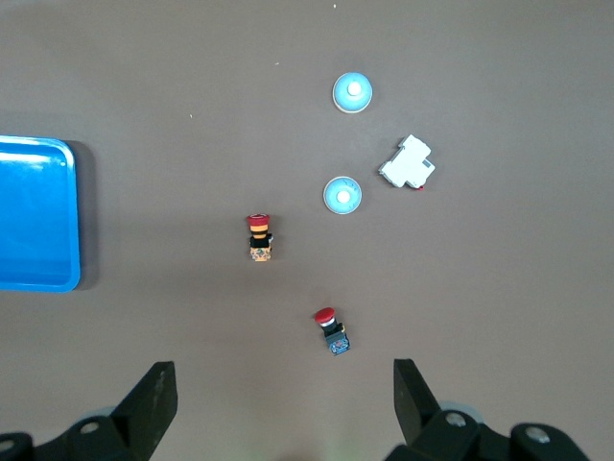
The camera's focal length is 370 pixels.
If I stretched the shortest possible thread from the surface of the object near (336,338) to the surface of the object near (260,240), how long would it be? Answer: Approx. 129 millimeters
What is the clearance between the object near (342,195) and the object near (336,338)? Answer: Approx. 169 millimeters
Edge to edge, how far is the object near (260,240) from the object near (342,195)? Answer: Approx. 96 millimeters
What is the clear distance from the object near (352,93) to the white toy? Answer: Approx. 82 millimeters
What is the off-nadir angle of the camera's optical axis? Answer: Approx. 9°
